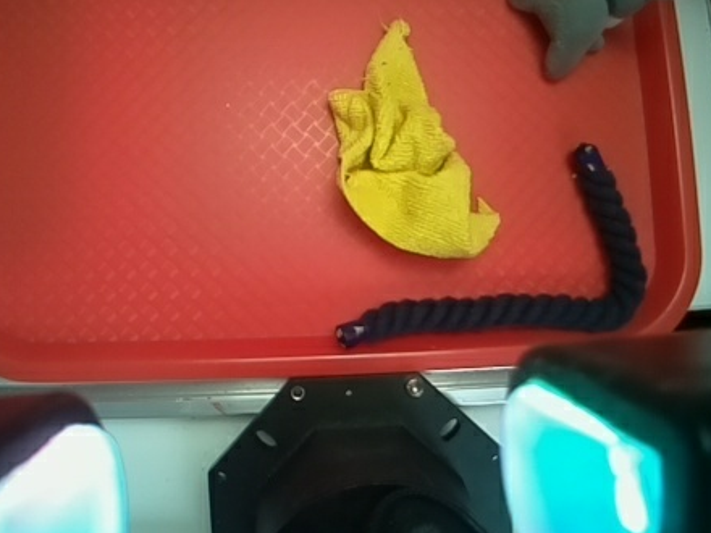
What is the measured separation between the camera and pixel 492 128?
293 millimetres

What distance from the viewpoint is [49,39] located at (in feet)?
0.891

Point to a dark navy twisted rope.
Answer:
(538,301)

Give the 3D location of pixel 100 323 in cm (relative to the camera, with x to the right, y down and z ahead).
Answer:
(-13.4, 3.1, 27.3)

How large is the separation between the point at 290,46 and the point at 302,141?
54mm

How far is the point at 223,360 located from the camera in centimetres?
26.3

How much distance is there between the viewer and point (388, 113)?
0.267m

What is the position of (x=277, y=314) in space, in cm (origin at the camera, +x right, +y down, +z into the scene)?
(-4.1, 2.5, 28.1)

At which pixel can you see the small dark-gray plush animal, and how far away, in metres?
(577, 4), 0.274 metres

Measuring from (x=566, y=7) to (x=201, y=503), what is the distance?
12.93 inches

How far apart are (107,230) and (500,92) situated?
22.7 centimetres

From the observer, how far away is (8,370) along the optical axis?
256mm

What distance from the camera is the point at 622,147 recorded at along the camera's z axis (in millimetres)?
302

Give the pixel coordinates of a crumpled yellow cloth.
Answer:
(408, 163)

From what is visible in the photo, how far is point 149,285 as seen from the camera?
27.5cm

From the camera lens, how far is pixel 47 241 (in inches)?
10.68

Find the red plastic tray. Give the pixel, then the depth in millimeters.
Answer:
(149, 328), 275 millimeters

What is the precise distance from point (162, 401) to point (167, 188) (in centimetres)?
11.5
